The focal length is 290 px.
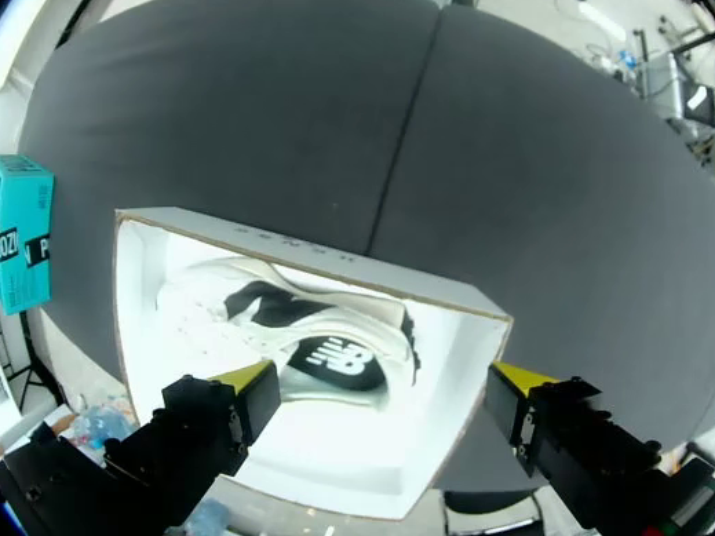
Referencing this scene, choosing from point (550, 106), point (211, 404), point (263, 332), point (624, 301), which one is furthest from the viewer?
point (624, 301)

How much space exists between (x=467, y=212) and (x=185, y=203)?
330 mm

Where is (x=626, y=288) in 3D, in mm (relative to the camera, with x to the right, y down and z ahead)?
(374, 34, 278)

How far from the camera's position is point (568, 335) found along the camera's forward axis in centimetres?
29.7

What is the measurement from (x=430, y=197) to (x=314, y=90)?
17.4cm

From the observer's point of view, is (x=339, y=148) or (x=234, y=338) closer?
(x=234, y=338)

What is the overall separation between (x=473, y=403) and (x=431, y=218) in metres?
0.185

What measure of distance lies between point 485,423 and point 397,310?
0.715ft

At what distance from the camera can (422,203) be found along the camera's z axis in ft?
0.939

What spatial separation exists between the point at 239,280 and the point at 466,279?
0.234 m

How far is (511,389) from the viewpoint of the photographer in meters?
0.079

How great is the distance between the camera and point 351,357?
26.5 centimetres

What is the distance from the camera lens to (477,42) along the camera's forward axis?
244 mm

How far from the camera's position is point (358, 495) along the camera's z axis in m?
0.290

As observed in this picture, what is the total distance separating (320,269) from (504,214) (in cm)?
20.5

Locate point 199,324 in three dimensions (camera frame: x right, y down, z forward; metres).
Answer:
(-0.154, 0.055, 0.249)

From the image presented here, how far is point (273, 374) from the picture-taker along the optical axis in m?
0.104

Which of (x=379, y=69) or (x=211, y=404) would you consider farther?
(x=379, y=69)

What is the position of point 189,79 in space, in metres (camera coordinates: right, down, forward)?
(-0.232, -0.245, 0.279)

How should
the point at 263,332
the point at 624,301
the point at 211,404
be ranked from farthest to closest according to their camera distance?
the point at 624,301 → the point at 263,332 → the point at 211,404

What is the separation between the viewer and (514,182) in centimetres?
27.2

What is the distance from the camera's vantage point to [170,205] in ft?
1.020

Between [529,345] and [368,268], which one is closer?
[368,268]
